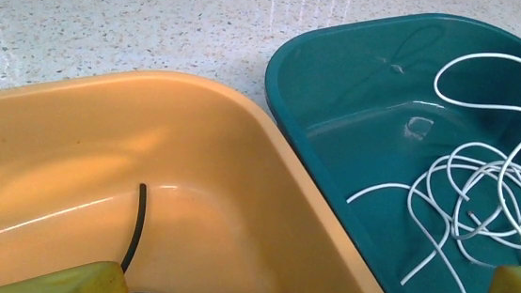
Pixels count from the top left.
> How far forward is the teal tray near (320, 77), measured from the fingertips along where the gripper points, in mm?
about 133 mm
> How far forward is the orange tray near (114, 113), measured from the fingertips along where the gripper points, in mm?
about 72 mm
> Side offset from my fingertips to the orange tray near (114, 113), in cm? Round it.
left 8 cm
